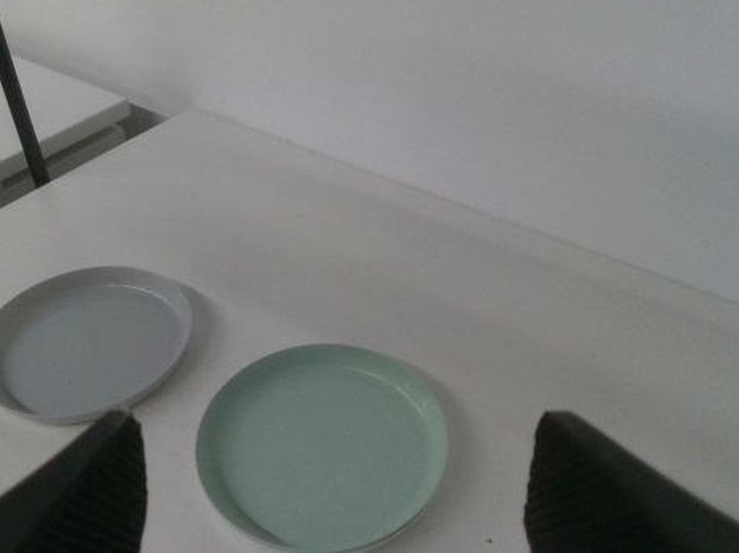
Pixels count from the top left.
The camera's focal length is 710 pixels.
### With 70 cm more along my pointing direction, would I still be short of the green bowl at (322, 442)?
No.

